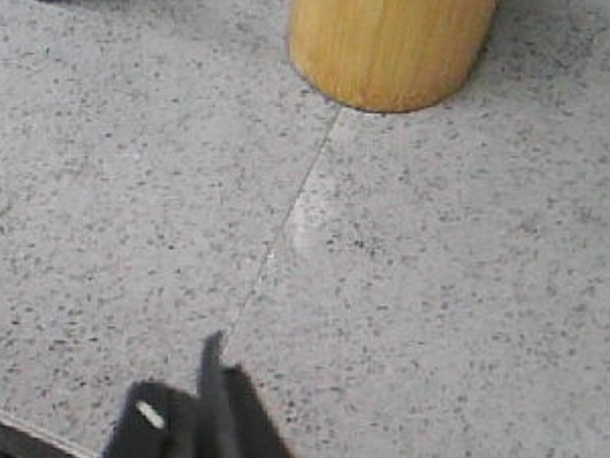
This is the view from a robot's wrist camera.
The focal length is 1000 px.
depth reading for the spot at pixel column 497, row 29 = 44.7 cm.
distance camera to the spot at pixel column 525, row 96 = 42.7 cm.
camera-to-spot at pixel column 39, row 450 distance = 34.0 cm.
